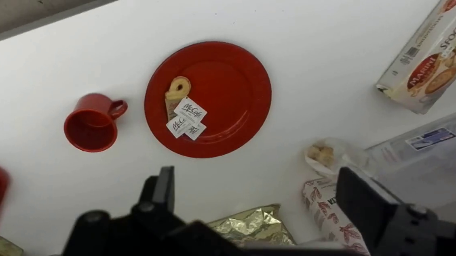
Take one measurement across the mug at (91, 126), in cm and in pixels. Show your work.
Actual size ≈ 11.0 cm
Edge pixels: (83, 150), (103, 94)
Apparent size = √((103 - 83)² + (150 - 94)²) = 59 px
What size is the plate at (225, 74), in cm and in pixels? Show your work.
Actual size ≈ 25.0 cm
Edge pixels: (144, 99), (271, 99)
Apparent size = 271 - 144 = 127 px
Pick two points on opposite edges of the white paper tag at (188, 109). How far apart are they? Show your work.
Actual size ≈ 5.6 cm
Edge pixels: (179, 103), (201, 119)
Apparent size = √((201 - 179)² + (119 - 103)²) = 27 px
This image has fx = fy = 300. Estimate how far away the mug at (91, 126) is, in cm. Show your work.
Distance from the camera = focal length · actual size / apparent size = 300 · 11.0 / 59 = 55.9 cm
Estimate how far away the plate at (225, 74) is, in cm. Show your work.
Distance from the camera = focal length · actual size / apparent size = 300 · 25.0 / 127 = 59.1 cm
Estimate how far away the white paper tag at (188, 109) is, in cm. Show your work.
Distance from the camera = focal length · actual size / apparent size = 300 · 5.6 / 27 = 62.2 cm
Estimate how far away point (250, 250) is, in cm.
9.4
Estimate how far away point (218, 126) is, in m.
0.626
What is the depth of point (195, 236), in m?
0.093
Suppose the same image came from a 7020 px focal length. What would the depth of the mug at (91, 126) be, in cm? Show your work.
Distance from the camera = focal length · actual size / apparent size = 7020 · 11.0 / 59 = 1308.8 cm
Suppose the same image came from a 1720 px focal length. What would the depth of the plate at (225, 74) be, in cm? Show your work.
Distance from the camera = focal length · actual size / apparent size = 1720 · 25.0 / 127 = 338.6 cm
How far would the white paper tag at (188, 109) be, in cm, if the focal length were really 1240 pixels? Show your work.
Distance from the camera = focal length · actual size / apparent size = 1240 · 5.6 / 27 = 257.2 cm
